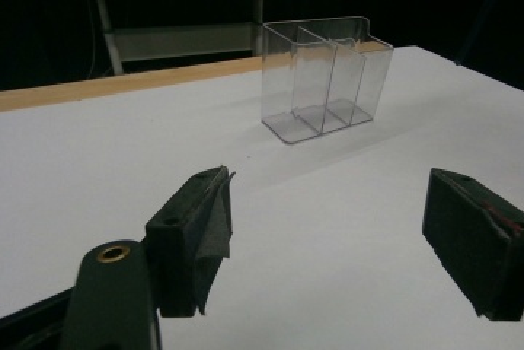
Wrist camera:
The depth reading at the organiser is 28.3cm.
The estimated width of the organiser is 13.4cm.
